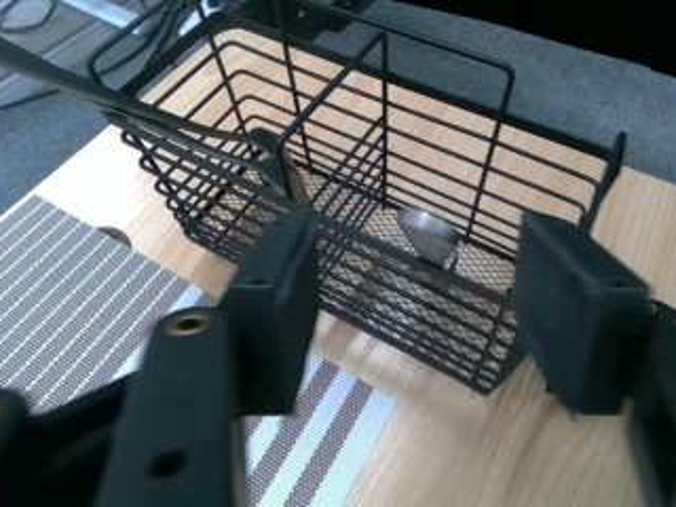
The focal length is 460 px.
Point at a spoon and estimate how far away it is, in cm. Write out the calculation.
Pixel: (427, 235)
Endpoints: (397, 222), (454, 250)
Size in pixels = √((454 - 397)² + (250 - 222)²) = 64 px
Actual size ≈ 4.1 cm
Depth = focal length · actual size / size in pixels = 460 · 4.1 / 64 = 29.5 cm
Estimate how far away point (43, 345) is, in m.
0.271
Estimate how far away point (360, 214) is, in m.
0.311
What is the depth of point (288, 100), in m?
0.372
